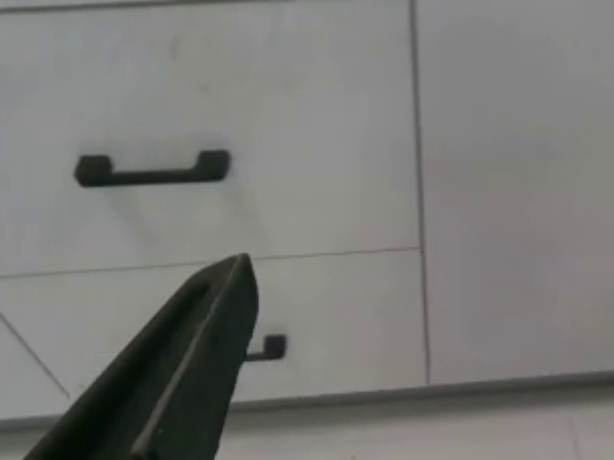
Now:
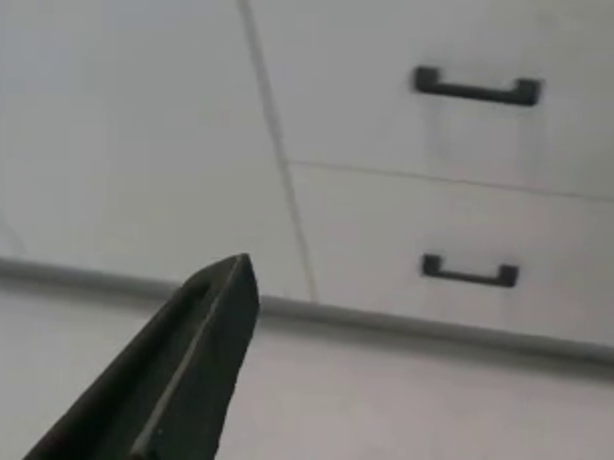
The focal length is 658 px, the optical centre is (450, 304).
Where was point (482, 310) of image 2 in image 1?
[266, 382]
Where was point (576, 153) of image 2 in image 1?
[295, 216]
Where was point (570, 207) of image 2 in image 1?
[314, 269]
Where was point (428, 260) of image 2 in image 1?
hidden
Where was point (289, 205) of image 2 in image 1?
[1, 322]
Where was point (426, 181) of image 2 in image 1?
[144, 271]
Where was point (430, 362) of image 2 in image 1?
[235, 441]
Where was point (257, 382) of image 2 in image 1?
out of view
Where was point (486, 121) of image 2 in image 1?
[182, 200]
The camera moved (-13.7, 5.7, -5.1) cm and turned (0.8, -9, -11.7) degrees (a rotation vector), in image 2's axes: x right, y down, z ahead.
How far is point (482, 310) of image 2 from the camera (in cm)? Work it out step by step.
Same point in image 1: (266, 382)
Lens distortion: small
Corrected for the turn = (266, 382) rotated by (-0.8, 9, 11.7) degrees = (360, 361)
Parallax in x = 360 - 482 = -122 px
Pixels from centre = 360 - 450 = -90 px
Depth = (focal length · move right - pixels from centre · move ahead) / parallax = (658 · (-13.7) - (-90) · (-5.1)) / (-122) = (-9014.6 - 459) / (-122) = -9473.6 / (-122) = 77.7 cm
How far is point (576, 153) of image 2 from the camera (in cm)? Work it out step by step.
Same point in image 1: (295, 216)
Lens distortion: small
Corrected for the turn = (295, 216) rotated by (-0.8, 9, 11.7) degrees = (420, 209)
Parallax in x = 420 - 576 = -156 px
Pixels from centre = 420 - 450 = -30 px
Depth = (focal length · move right - pixels from centre · move ahead) / parallax = (658 · (-13.7) - (-30) · (-5.1)) / (-156) = (-9014.6 - 153) / (-156) = -9167.6 / (-156) = 58.8 cm
